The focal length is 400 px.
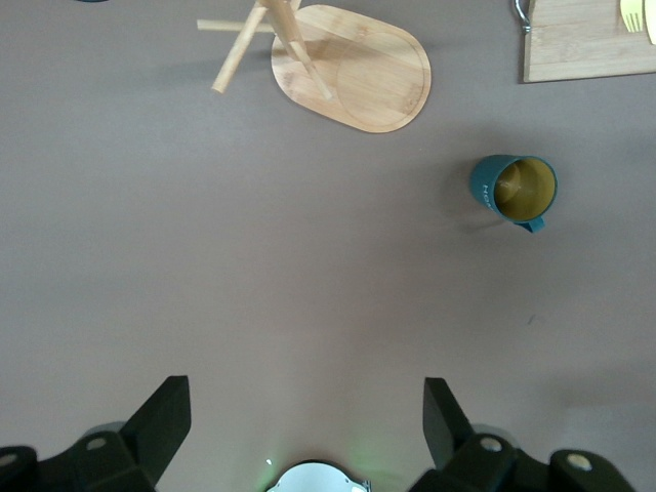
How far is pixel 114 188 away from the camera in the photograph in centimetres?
58.9

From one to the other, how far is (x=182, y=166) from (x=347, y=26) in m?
0.300

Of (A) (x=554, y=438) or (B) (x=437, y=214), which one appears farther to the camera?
(A) (x=554, y=438)

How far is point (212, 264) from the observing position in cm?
62.0

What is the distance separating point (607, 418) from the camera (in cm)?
68.9

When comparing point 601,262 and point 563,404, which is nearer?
point 601,262

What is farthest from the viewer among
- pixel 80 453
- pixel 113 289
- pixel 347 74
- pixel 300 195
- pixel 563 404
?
pixel 563 404

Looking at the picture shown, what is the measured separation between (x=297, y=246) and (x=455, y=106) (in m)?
0.304

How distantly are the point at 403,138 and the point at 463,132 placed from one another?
0.086 metres

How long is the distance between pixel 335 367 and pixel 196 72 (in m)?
0.499

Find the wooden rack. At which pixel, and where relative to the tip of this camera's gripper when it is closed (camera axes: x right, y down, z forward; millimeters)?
(350, 68), offset (35, -307, 366)

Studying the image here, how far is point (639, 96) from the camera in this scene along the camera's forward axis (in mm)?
546

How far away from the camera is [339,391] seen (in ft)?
2.234

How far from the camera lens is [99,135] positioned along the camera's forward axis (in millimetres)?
569

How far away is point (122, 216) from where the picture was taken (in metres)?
0.601

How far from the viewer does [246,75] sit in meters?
0.545

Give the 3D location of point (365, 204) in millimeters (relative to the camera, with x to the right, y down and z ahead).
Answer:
(51, -68, 591)

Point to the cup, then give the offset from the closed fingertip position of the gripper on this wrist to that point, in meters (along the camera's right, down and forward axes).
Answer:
(517, 188), offset (0.281, -0.153, 0.411)

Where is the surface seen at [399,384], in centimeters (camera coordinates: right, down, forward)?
(11.6, 22.9, 67.6)
